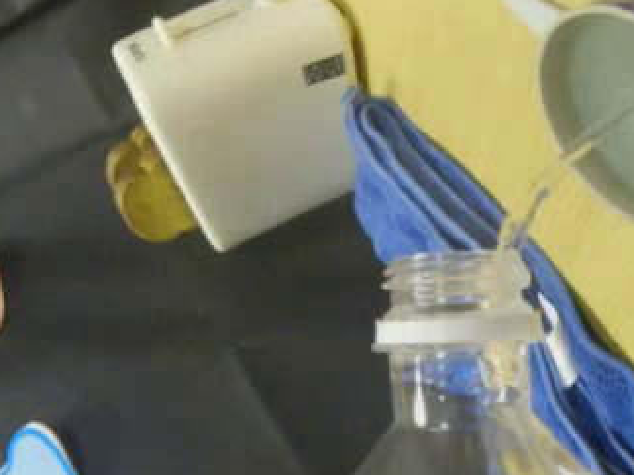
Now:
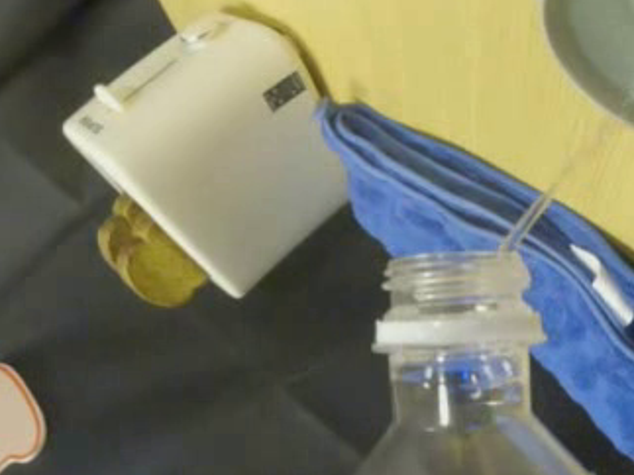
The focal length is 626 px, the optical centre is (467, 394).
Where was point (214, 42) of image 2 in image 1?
[278, 4]
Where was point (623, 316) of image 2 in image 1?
[565, 378]
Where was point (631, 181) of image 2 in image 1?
[608, 245]
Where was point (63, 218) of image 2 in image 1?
[90, 130]
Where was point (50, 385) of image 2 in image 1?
[19, 282]
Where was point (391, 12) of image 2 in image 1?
[443, 20]
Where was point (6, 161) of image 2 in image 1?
[59, 62]
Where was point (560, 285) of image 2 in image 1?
hidden
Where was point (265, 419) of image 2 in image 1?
[202, 375]
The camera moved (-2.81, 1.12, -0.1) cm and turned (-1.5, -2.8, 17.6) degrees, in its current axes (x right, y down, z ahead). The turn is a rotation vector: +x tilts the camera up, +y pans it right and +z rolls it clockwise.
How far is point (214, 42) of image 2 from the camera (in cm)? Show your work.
Same point in image 1: (278, 4)
Lens distortion: too large to triangulate
Depth by eye ≈ 35.1 cm
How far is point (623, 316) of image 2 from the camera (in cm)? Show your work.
Same point in image 1: (565, 378)
Lens distortion: too large to triangulate
Depth by eye ≈ 35.8 cm
